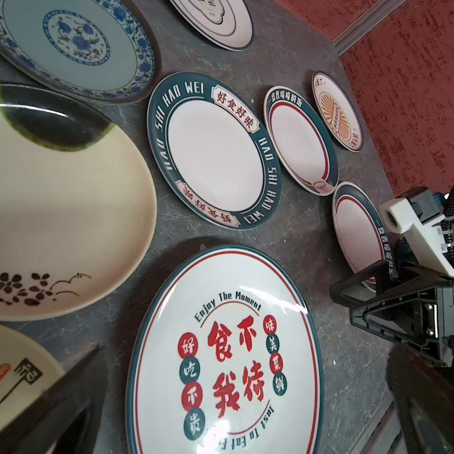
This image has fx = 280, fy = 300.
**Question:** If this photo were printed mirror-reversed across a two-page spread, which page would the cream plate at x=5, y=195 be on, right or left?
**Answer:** right

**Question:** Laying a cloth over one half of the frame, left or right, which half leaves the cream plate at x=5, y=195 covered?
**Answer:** left

